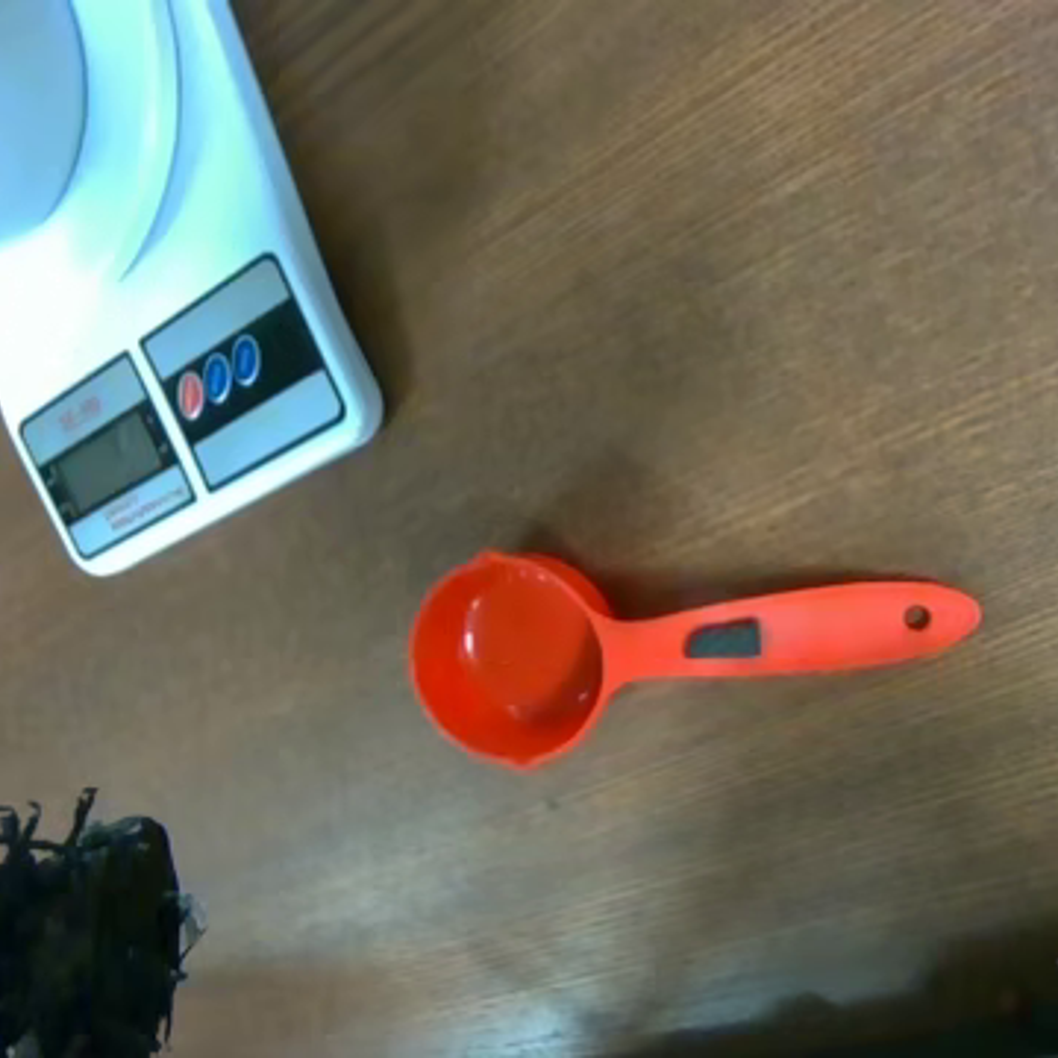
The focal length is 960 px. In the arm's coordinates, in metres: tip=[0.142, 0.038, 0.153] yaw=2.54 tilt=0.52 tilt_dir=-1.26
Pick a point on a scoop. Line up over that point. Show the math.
Scoop: at (521, 650)
Spot straight below the gripper: (910, 600)
Error right in the picture ≈ -0.109 m
Error up in the picture ≈ -0.024 m
Picture right, in the arm's axes = (cos(yaw), sin(yaw)) = (cos(2.54), sin(2.54)) = (-0.824, 0.566)
Picture up, in the arm's axes = (-sin(yaw), cos(yaw)) = (-0.566, -0.824)
Move = error right · picture right + error up · picture up = -0.109 · (-0.824, 0.566) + (-0.024) · (-0.566, -0.824) = (0.103, -0.042) m
Goal = tip + move = (0.142, 0.038) + (0.103, -0.042) = (0.245, -0.004) m
Length of the move = √(0.103² + (-0.042)²) = 0.111 m
Lined up before moving (within 0.02 m)? 0.111 ≥ 0.02, so no
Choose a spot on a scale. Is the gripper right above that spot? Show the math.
Scale: at (180, 380)
Spot straight below the gripper: (910, 600)
Error right in the picture ≈ -0.237 m
Error up in the picture ≈ 0.056 m
Picture right, in the arm's axes = (cos(yaw), sin(yaw)) = (cos(2.54), sin(2.54)) = (-0.824, 0.566)
Picture up, in the arm's axes = (-sin(yaw), cos(yaw)) = (-0.566, -0.824)
Move = error right · picture right + error up · picture up = -0.237 · (-0.824, 0.566) + 0.056 · (-0.566, -0.824) = (0.164, -0.180) m
Goal = tip + move = (0.142, 0.038) + (0.164, -0.180) = (0.306, -0.142) m
Length of the move = √(0.164² + (-0.180)²) = 0.244 m
Lined up (within 0.02 m)? 0.244 ≥ 0.02, so no
